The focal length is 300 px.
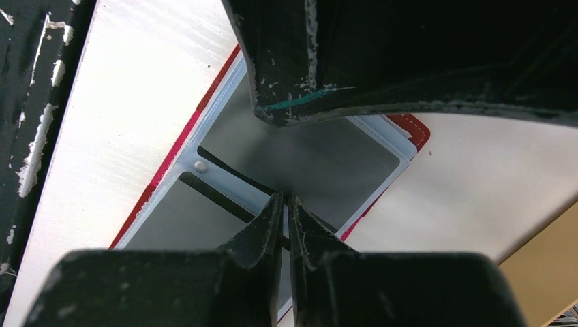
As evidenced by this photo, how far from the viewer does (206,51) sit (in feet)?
0.43

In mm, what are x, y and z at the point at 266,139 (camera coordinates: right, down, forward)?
(-10, -12, 137)

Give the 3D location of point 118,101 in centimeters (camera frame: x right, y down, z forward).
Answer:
(-7.6, -2.8, 13.1)

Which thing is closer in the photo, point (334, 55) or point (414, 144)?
point (334, 55)

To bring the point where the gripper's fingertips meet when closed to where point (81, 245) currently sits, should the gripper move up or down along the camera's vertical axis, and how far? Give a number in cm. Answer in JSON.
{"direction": "down", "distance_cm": 2.5}

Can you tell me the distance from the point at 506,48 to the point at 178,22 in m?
0.12

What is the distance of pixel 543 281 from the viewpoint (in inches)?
6.28

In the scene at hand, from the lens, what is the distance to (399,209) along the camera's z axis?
0.17m

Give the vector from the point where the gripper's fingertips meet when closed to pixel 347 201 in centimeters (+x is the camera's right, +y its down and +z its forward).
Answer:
(3.2, 0.2, 0.1)

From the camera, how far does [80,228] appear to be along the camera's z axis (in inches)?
5.75

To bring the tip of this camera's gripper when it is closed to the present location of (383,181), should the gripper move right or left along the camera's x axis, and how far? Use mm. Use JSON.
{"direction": "right", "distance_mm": 50}

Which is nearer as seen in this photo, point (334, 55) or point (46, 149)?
point (334, 55)

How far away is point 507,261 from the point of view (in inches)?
7.09

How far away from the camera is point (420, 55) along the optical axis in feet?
0.19

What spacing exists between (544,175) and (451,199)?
59 millimetres

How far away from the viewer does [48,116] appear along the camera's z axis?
129 millimetres

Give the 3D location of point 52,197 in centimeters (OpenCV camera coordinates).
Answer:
(-11.3, 1.6, 14.0)

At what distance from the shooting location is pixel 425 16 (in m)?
0.05

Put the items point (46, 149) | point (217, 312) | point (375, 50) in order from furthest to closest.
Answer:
1. point (46, 149)
2. point (375, 50)
3. point (217, 312)

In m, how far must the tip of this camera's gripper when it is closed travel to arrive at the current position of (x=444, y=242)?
0.10

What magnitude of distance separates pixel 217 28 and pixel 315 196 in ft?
0.30

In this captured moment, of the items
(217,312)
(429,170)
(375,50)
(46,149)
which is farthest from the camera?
(429,170)

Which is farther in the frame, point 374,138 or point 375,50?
point 374,138

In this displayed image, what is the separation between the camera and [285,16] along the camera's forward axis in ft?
0.23

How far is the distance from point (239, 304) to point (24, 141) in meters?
0.15

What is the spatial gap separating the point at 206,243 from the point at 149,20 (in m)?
0.11

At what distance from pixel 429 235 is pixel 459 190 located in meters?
0.03
